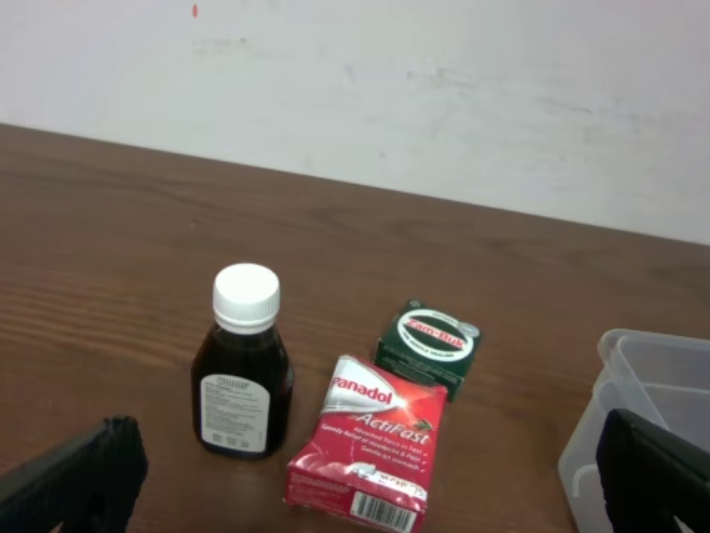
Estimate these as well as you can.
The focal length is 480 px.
[request] how far r the fingers from the box @ column 426, row 347
Report lengths in inches.
[reply] 9in
[request] Say how far the tool tip is from the red Panadol packet @ column 361, row 467. Report lengths in inches.
[reply] 6in
